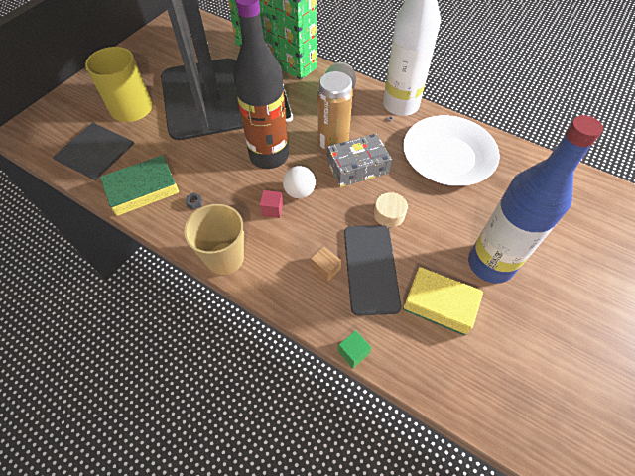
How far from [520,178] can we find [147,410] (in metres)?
1.087

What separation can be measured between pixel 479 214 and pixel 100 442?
3.551 ft

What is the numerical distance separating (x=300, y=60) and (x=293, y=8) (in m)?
0.110

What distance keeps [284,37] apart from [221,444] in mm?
989

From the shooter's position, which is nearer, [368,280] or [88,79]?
[368,280]

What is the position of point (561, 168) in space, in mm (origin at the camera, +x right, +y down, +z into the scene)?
(277, -80, 498)

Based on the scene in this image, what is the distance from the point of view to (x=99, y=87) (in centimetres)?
82.3

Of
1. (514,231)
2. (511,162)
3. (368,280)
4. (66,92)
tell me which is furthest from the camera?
(66,92)

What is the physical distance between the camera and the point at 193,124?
2.855ft

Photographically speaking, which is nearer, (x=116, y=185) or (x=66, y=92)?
(x=116, y=185)

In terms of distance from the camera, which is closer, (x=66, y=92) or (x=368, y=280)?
(x=368, y=280)

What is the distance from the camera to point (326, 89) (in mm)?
727

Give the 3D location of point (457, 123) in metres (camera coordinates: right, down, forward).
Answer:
(0.276, -0.225, 0.860)

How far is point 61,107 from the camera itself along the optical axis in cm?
91.1

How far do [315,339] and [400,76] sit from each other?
1.676 feet

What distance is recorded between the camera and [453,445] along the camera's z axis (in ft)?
3.696

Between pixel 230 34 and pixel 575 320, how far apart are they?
93.6cm

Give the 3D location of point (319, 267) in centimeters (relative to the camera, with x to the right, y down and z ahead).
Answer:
(0.4, 4.6, 68.3)

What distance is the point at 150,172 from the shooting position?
2.555 feet

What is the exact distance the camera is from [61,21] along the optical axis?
0.887m

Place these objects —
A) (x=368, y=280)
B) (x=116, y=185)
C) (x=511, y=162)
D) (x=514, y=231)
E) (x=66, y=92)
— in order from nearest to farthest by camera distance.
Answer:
1. (x=514, y=231)
2. (x=368, y=280)
3. (x=116, y=185)
4. (x=511, y=162)
5. (x=66, y=92)

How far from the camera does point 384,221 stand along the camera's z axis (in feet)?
2.434

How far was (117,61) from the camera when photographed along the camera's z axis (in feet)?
2.834
